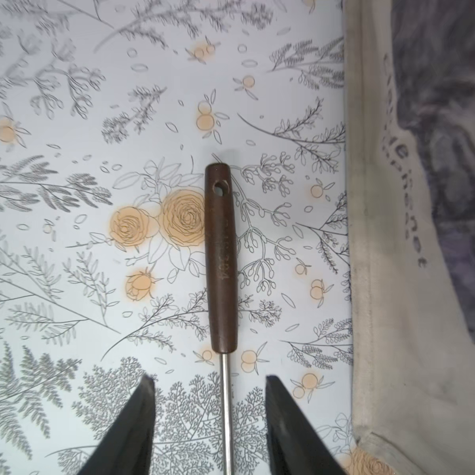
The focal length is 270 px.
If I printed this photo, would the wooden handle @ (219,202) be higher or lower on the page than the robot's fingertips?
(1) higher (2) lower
(1) higher
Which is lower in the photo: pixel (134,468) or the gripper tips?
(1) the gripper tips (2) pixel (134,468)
(2) pixel (134,468)
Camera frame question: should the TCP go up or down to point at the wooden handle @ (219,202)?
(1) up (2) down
(1) up
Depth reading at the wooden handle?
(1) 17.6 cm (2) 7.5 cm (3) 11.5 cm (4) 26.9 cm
(1) 17.6 cm
